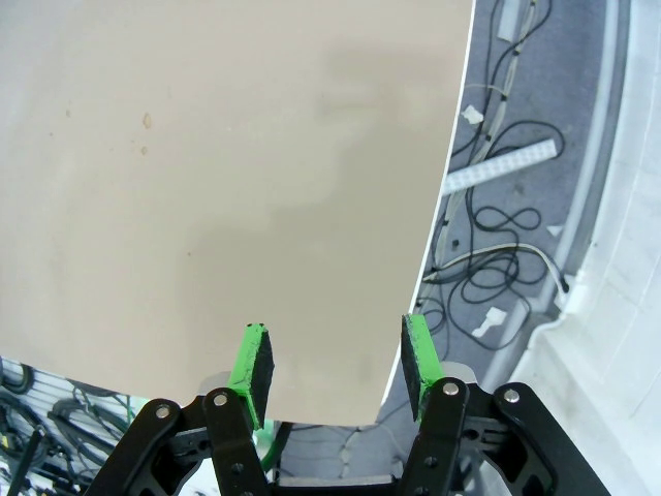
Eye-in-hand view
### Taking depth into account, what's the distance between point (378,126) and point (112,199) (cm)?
about 21.8 centimetres

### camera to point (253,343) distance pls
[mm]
about 130 millimetres

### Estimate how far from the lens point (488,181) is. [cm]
about 113.5 centimetres

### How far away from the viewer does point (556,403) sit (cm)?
about 107.1 centimetres

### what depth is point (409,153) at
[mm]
about 266 millimetres

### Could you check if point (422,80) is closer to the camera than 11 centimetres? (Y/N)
N

